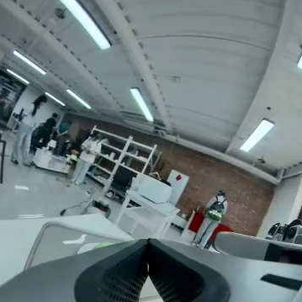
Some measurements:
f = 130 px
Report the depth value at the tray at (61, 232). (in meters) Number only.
0.281
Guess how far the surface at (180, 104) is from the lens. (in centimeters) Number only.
292.1
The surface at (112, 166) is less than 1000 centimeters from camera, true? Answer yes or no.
yes
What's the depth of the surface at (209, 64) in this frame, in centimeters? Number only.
164.7
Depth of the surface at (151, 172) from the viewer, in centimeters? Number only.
381.2
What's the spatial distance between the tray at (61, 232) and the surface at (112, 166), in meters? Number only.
4.168
